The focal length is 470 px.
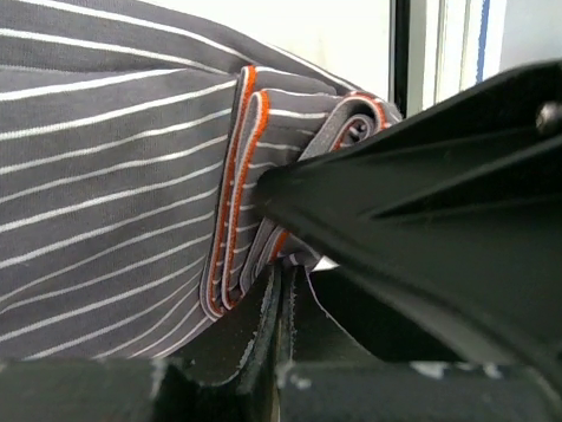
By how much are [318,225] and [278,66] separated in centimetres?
5.3

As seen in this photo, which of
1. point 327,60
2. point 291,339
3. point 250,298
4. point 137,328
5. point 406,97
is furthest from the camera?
point 406,97

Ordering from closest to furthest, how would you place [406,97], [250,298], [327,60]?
1. [250,298]
2. [327,60]
3. [406,97]

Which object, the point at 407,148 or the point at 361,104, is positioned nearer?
the point at 407,148

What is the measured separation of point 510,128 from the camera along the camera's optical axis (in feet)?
0.345

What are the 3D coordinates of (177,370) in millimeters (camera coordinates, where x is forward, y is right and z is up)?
(39, -9, -13)

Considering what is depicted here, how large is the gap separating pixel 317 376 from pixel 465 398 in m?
0.010

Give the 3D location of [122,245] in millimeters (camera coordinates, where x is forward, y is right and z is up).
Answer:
(119, -40, -9)

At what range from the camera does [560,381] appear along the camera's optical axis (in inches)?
2.42

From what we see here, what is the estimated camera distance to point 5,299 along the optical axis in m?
0.104

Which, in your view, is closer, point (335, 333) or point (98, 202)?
point (335, 333)

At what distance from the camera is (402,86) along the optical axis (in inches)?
9.30

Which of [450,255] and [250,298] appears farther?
[250,298]

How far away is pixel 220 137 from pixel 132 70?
0.029 m

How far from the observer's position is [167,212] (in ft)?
0.410

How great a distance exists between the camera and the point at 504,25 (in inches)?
10.77

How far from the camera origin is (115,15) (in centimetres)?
10.3

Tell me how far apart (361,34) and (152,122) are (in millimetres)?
103

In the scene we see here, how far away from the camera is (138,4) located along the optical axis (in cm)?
10.5

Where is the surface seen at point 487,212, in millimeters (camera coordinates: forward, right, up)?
(91, 41, 0)

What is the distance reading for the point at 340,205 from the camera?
0.109 m

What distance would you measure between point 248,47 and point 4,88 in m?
0.060

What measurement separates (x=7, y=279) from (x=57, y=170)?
26 mm
